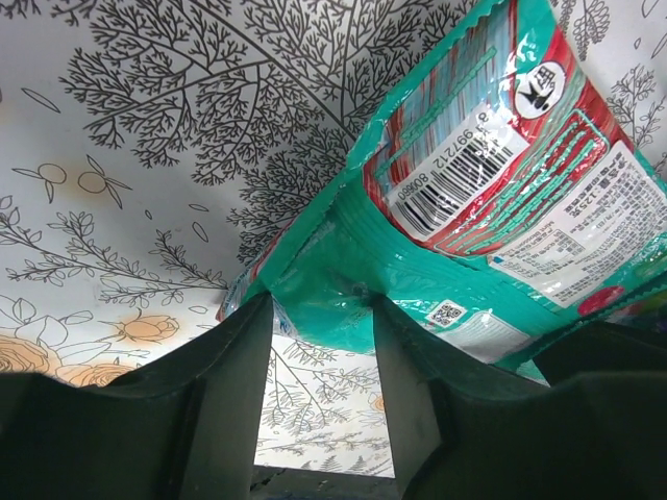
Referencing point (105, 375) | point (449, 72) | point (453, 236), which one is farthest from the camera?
point (105, 375)

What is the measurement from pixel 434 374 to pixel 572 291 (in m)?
0.103

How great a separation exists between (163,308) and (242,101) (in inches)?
3.31

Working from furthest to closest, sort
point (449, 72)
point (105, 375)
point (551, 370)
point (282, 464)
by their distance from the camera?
point (282, 464)
point (551, 370)
point (105, 375)
point (449, 72)

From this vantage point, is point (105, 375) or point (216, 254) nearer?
point (216, 254)

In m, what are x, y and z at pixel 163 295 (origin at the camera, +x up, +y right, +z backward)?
(-0.015, -0.057, -0.144)

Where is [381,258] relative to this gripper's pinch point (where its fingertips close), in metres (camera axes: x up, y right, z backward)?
(0.016, 0.018, 0.027)

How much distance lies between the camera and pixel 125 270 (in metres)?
0.132

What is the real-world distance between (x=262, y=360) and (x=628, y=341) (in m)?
0.161

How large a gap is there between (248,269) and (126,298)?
1.71 inches

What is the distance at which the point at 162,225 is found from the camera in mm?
123

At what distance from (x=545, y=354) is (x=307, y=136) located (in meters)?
0.163

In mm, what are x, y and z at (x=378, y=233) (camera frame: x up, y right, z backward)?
(6, 15, -116)

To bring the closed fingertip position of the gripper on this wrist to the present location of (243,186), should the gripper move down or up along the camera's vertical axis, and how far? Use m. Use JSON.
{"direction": "up", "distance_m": 0.038}

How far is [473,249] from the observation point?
0.403 feet

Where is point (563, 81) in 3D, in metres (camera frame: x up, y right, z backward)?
(0.039, 0.054, -0.092)

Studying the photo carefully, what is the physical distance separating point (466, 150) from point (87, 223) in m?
0.105

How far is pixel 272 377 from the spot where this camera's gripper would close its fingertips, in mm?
76

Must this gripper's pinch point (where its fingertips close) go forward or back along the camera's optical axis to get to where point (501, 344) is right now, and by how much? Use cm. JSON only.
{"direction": "forward", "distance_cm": 2.4}

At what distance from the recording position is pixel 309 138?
115mm

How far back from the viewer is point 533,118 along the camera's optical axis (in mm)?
96

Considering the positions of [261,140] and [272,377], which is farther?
[272,377]

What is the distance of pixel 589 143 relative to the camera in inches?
4.09

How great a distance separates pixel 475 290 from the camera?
0.458 feet

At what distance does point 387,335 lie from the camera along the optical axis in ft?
0.360

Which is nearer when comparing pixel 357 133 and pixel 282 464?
pixel 357 133

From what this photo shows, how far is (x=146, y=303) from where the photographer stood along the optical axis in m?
0.145
